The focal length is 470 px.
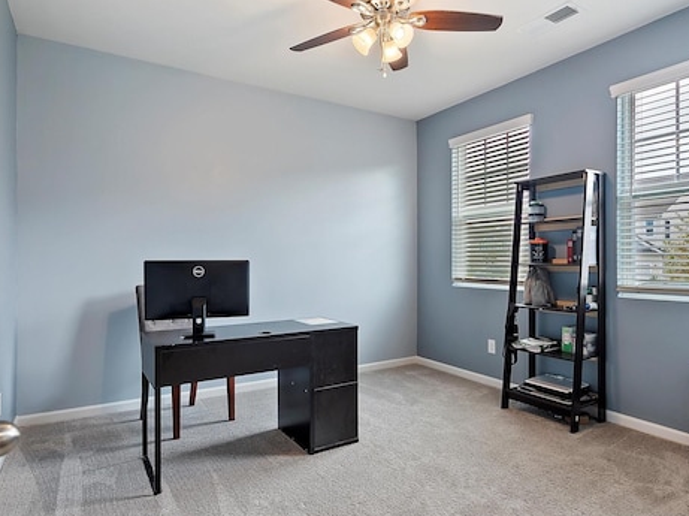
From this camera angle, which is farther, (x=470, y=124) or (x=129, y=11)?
(x=470, y=124)

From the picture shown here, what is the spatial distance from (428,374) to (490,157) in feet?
6.96

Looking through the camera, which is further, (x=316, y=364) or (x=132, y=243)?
(x=132, y=243)

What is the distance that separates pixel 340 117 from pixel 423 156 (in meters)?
1.02

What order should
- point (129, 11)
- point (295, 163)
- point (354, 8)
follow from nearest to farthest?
point (354, 8) < point (129, 11) < point (295, 163)

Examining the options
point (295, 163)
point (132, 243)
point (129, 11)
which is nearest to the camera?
point (129, 11)

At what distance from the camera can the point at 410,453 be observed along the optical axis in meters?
2.72

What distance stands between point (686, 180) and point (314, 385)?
2581mm

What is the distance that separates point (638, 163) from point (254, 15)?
2668 millimetres

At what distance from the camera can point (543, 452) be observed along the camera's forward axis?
271 cm

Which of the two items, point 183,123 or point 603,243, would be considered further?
point 183,123

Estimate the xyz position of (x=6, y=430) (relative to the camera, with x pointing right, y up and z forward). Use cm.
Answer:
(-49, -25, 68)

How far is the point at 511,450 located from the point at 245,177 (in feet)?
9.58

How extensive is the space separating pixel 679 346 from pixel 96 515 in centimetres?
334

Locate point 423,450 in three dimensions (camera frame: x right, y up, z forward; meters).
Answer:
(0.48, -1.16, 2.76)

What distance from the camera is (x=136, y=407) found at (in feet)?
11.6

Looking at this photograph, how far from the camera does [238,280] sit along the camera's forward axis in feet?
8.79

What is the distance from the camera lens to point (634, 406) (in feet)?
10.0

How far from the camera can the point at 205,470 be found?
252 cm

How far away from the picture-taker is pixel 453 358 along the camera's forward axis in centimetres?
452

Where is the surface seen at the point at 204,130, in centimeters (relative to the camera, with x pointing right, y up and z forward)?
(-115, 103, 387)

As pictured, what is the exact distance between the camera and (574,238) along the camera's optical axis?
3.23 m

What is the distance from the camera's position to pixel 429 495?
7.33 ft
